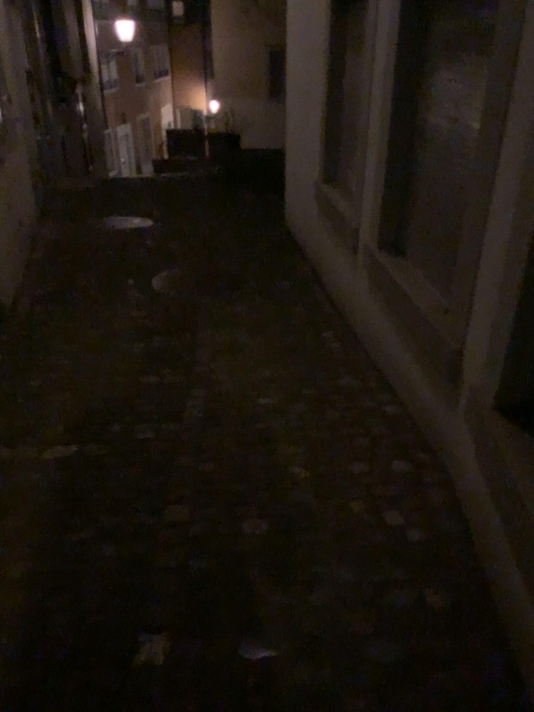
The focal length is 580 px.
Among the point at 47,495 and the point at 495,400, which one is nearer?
the point at 495,400

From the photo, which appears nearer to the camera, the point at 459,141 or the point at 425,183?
the point at 459,141

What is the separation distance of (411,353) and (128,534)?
1.39 m

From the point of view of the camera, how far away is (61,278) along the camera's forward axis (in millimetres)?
4492

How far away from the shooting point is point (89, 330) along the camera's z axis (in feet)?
11.5

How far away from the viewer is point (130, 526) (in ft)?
6.37

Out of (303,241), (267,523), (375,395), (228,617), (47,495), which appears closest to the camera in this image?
(228,617)

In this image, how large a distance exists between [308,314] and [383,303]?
909 mm

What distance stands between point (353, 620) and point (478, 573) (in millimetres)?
417

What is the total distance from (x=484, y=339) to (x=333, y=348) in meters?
1.51

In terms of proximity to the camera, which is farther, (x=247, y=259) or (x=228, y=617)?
(x=247, y=259)

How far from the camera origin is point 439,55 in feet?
7.46

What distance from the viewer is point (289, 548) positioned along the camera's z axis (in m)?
1.83

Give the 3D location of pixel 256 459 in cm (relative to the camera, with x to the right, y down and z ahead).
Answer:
(-4, 43, 229)

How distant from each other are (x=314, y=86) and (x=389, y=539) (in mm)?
3371

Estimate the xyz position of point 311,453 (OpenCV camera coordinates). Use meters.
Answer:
(0.18, 0.42, 2.32)

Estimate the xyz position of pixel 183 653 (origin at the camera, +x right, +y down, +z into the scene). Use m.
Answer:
(-0.21, 0.78, 1.50)

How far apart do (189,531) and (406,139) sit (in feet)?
6.44

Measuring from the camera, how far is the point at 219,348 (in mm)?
3283

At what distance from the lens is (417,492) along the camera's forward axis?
2.07m

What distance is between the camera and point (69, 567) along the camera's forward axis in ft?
5.81

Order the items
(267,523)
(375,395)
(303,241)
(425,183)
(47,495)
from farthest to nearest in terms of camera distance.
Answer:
(303,241) > (375,395) > (425,183) > (47,495) > (267,523)

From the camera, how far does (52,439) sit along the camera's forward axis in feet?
7.95
